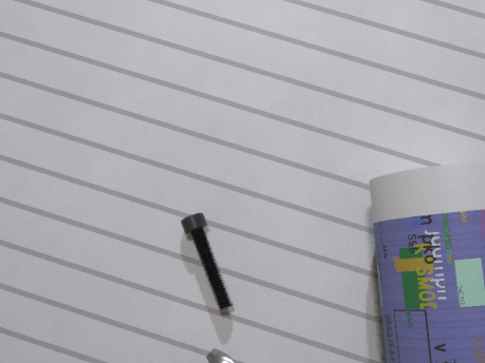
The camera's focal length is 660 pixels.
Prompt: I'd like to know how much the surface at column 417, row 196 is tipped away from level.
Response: 34°

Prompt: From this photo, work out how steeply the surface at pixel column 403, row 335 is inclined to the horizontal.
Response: 58°

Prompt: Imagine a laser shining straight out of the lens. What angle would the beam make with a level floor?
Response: 81°

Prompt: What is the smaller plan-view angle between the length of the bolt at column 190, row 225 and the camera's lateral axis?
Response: 69°

